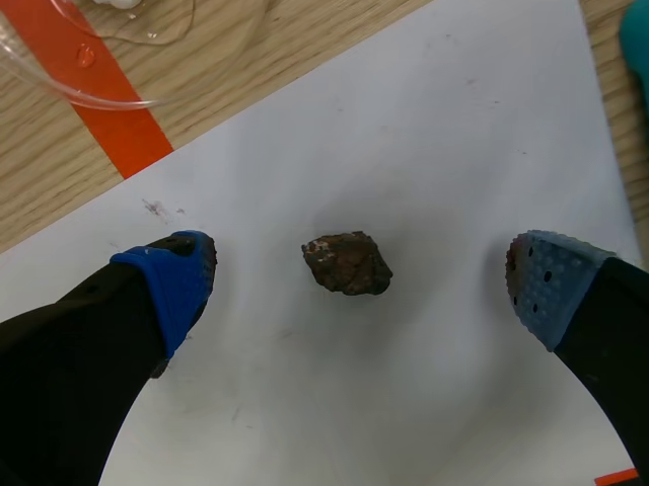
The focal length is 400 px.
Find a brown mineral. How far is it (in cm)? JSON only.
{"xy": [346, 262], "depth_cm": 11.6}
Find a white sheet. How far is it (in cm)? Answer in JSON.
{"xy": [451, 136], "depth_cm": 11.7}
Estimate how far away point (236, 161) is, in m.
0.122
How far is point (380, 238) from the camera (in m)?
0.130
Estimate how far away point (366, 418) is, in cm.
16.1
